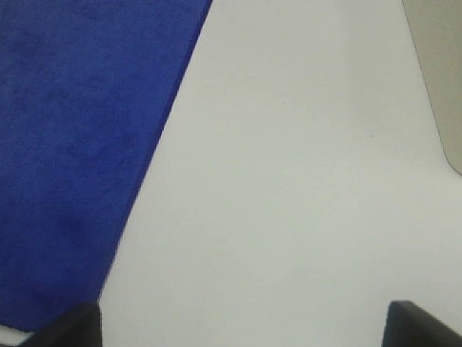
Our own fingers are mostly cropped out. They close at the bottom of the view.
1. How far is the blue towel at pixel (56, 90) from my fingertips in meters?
0.399 metres.
